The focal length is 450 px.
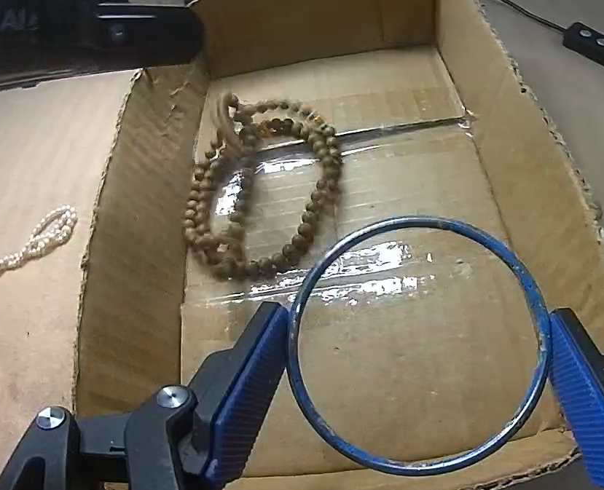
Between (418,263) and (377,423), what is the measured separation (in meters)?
0.071

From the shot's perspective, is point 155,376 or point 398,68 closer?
point 155,376

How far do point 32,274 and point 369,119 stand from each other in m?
0.230

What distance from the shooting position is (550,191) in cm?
14.5

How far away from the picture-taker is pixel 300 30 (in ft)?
0.849

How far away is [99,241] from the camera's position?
0.166 m

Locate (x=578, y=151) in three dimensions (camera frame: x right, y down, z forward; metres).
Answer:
(0.147, -0.049, 0.203)

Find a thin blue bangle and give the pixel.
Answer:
(516,269)

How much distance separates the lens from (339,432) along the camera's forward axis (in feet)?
0.533

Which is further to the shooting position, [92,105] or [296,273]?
[92,105]

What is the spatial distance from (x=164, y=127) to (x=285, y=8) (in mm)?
103

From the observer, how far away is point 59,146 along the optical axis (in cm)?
30.3

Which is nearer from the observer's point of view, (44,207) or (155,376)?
(155,376)

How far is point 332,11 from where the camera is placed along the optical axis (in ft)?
0.814

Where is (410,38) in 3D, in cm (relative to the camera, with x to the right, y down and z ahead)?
(6.6, -13.2, 25.9)

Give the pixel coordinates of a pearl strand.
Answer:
(32, 249)

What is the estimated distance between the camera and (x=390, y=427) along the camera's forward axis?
15.9cm

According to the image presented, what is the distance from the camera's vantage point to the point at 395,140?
0.227m

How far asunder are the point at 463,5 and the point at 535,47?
9.0 centimetres
